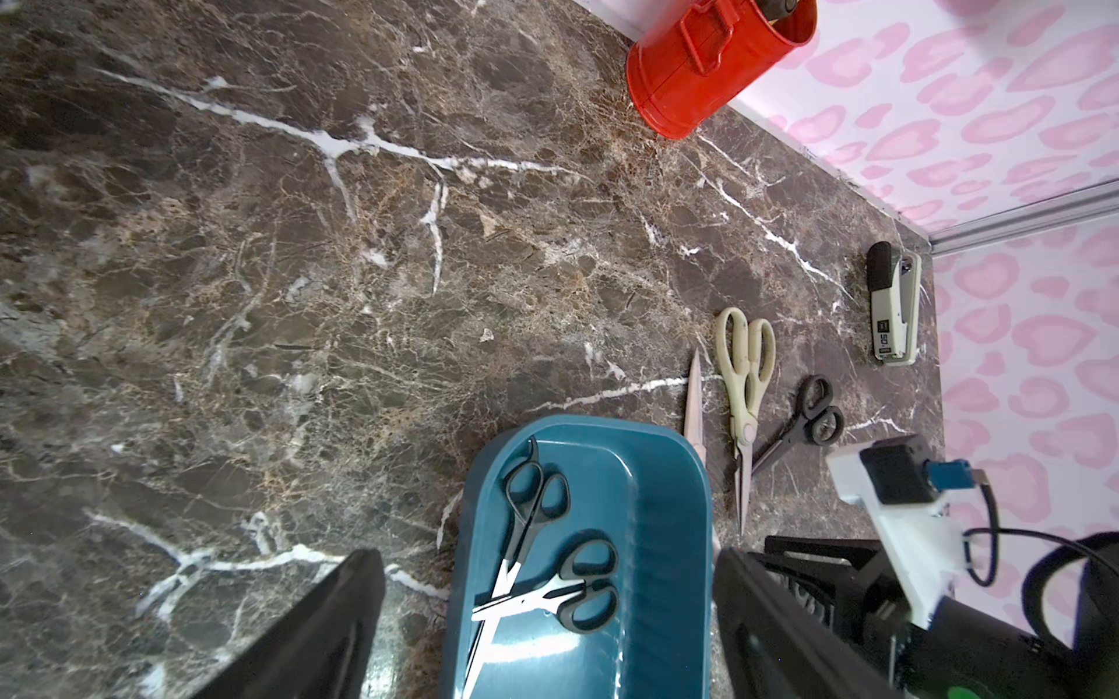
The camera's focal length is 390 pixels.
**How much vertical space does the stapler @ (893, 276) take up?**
about 1.4in

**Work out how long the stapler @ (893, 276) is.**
about 5.7in

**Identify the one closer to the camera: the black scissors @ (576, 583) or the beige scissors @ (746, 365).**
the black scissors

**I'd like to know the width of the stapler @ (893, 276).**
about 2.4in

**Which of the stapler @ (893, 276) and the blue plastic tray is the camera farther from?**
the stapler

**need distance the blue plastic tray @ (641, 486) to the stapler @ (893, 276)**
about 18.4in

